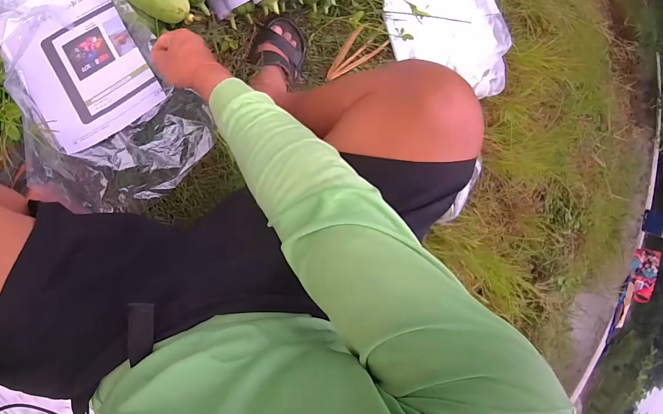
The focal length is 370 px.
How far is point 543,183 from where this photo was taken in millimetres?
1592

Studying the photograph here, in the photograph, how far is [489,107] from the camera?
41.88 inches

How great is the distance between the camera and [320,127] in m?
0.424

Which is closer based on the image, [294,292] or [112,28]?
[294,292]

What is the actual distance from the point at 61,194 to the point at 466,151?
58.4 centimetres

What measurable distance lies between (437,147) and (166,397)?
0.324 m

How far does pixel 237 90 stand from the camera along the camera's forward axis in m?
0.402

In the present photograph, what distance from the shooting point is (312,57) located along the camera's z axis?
76.0 cm

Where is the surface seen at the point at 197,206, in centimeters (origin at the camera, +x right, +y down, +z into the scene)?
(-25.0, 0.0, 65.2)

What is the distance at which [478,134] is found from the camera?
35.7 centimetres

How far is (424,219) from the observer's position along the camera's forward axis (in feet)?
1.204

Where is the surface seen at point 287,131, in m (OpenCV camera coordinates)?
(-0.043, -0.075, 0.353)

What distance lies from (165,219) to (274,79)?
0.337m

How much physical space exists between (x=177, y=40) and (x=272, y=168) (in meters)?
0.266

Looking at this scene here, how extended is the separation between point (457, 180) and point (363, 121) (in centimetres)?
11.6

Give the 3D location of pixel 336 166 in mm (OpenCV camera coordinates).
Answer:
(5, -37, 331)

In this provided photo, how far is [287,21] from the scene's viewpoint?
69.8 centimetres

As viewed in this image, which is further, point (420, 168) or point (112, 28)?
point (112, 28)

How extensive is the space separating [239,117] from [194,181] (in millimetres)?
304

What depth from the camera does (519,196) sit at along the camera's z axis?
4.902 ft
